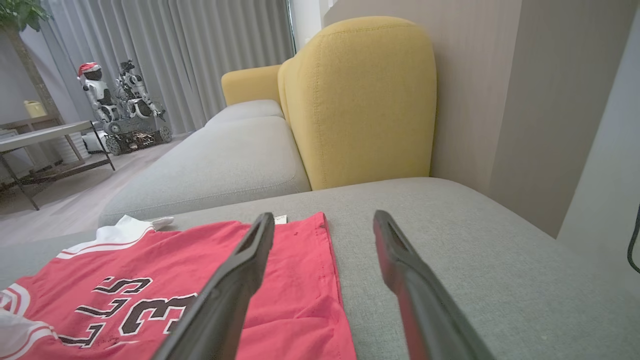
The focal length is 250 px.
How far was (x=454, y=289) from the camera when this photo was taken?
245 millimetres

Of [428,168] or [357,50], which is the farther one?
[428,168]

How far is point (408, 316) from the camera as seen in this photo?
73 mm

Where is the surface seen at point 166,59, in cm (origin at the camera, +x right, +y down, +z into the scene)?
(-196.1, -179.6, 307.8)

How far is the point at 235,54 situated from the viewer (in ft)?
10.69

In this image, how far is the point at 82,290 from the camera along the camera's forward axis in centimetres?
28.5

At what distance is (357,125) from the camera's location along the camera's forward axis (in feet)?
1.81

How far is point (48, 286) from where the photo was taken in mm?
296

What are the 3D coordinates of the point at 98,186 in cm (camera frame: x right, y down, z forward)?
(-171.7, -10.2, 185.9)

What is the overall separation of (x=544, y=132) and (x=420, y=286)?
582 millimetres

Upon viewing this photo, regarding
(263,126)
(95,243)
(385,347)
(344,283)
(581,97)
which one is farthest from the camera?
(263,126)

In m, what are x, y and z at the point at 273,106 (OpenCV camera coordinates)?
(-0.409, -0.808, 2.133)

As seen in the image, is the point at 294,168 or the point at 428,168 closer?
the point at 428,168

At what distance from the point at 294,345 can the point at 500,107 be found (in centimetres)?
50.6

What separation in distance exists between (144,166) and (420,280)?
2.71m

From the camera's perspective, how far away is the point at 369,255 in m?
0.30

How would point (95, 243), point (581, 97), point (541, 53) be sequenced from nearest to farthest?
1. point (95, 243)
2. point (541, 53)
3. point (581, 97)

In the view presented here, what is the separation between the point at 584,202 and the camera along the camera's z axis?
0.54m

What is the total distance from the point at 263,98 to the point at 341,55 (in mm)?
2461

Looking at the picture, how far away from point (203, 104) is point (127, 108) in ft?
2.93

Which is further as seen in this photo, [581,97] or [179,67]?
[179,67]

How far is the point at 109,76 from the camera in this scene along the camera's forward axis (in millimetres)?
2983

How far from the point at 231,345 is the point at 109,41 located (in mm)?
4250
